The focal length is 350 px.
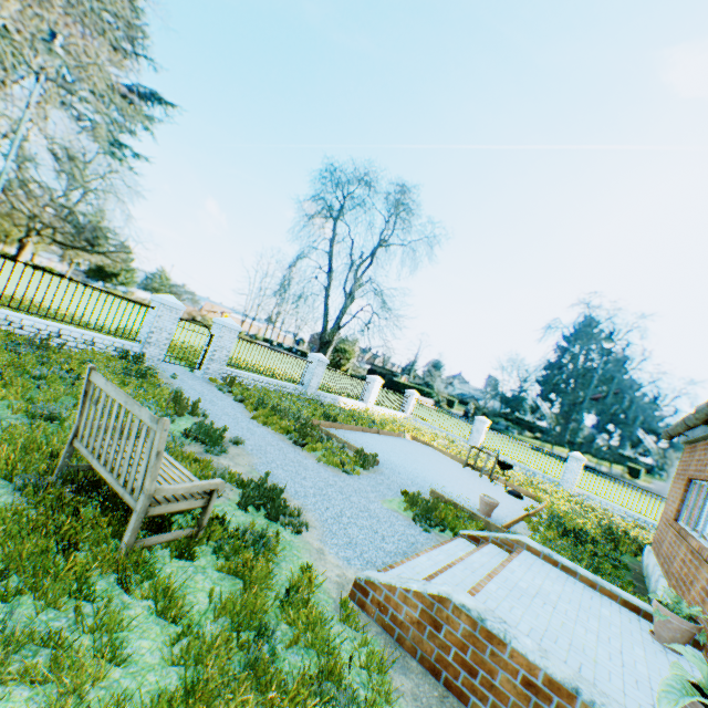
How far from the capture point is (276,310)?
73.4m

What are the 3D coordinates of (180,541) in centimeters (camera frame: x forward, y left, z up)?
(375, 183, -199)

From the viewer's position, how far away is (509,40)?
183 feet

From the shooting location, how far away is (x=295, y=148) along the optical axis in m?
63.2

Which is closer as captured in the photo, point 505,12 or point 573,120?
point 505,12

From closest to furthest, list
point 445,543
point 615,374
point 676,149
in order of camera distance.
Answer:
1. point 445,543
2. point 676,149
3. point 615,374

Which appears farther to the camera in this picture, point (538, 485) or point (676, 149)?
point (676, 149)

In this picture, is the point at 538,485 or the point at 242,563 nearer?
the point at 242,563

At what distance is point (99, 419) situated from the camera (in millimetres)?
3859

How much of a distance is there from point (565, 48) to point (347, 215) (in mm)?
42680

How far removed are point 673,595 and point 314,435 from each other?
24.9ft

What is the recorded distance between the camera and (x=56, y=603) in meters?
2.63

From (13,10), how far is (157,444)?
6533cm

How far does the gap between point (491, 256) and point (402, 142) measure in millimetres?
28757

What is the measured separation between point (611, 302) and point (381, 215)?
4866cm

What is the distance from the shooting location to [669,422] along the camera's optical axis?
66500 millimetres

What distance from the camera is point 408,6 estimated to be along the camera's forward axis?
53625 mm

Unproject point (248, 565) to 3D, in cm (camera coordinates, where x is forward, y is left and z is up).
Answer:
(377, 112, -225)

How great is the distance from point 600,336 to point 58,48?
318 feet

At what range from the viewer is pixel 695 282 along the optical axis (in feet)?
205

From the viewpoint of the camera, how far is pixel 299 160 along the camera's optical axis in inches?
2539

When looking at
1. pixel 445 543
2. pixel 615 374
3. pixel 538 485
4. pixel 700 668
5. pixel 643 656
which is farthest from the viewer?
pixel 615 374

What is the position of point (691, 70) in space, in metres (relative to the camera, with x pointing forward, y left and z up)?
(52.06, -49.70, 41.73)
